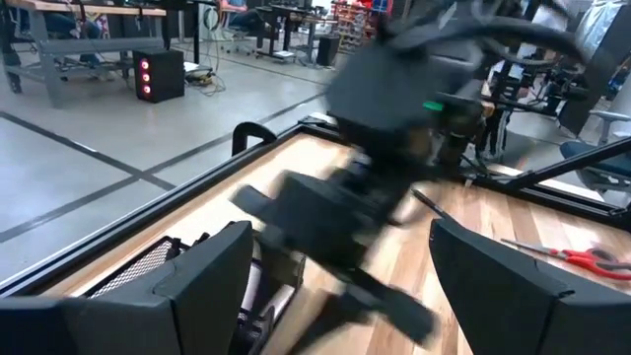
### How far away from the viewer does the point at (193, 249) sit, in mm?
79 mm

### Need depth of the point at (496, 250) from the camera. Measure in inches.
3.1 in

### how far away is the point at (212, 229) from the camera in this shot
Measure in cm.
46.0 cm

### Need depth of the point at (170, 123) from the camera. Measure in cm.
297.1 cm

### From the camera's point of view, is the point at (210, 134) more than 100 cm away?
yep

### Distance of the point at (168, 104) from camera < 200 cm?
nope

